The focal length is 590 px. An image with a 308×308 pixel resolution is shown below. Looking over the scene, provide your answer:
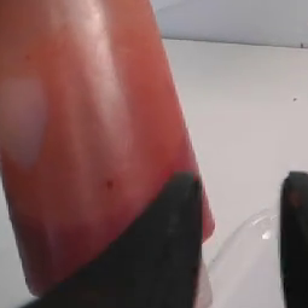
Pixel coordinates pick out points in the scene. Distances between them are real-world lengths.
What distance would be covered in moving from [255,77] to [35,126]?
0.445 m

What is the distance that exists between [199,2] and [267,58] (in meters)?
0.101

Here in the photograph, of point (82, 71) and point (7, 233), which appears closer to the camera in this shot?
point (82, 71)

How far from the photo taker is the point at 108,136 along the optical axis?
0.577 feet

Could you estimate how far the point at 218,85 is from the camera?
0.603 metres

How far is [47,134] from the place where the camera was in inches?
7.02

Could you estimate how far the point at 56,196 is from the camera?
18.0 centimetres

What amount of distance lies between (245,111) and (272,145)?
0.198 ft

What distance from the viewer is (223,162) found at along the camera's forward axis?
507mm

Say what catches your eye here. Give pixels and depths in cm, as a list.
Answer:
- bottle (81, 104): 17.5 cm

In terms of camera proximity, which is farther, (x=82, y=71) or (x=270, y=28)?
(x=270, y=28)

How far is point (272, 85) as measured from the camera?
580 millimetres

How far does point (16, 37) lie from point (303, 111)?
15.68 inches

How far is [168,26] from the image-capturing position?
69.6 centimetres

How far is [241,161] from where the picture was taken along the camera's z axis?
502 mm

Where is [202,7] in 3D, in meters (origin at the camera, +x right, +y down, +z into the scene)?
(0.053, -0.163, 0.652)

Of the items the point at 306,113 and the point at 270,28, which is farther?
the point at 270,28

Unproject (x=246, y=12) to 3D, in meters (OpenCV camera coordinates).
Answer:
(0.099, -0.152, 0.627)
